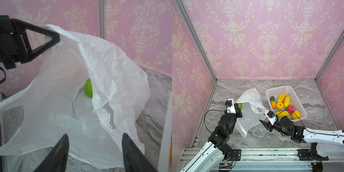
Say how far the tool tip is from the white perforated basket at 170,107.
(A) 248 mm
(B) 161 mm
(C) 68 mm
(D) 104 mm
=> A
